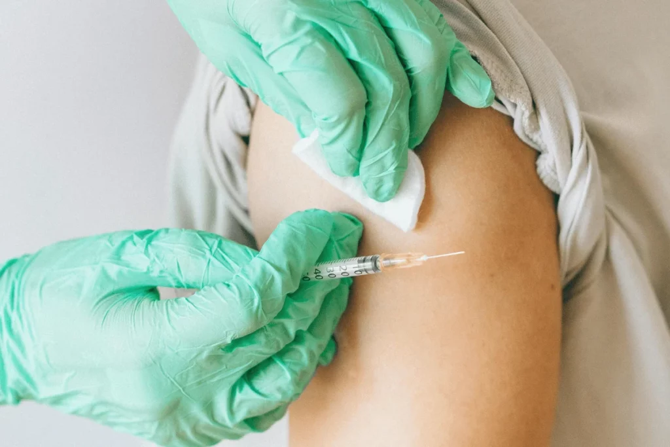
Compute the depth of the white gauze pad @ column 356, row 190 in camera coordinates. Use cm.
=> 27.6
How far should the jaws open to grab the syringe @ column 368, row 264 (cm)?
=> 0.7
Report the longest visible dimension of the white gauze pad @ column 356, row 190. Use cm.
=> 5.4
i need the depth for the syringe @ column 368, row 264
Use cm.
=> 25.7
